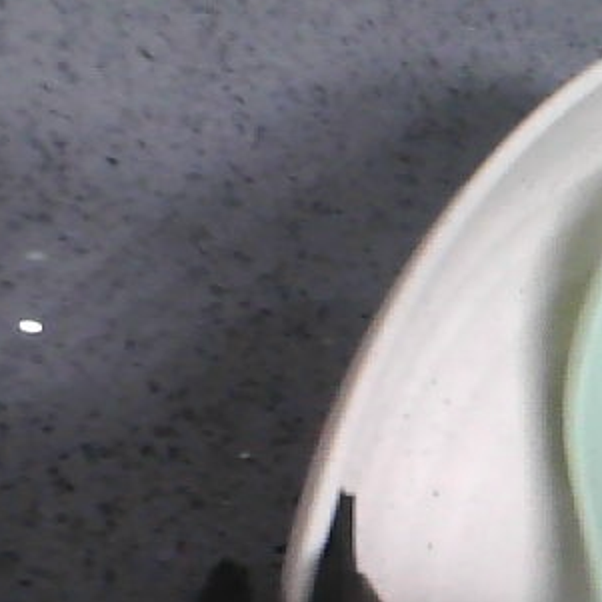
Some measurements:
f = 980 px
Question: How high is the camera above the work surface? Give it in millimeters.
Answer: about 180 mm

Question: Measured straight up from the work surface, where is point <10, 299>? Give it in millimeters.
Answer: about 0 mm

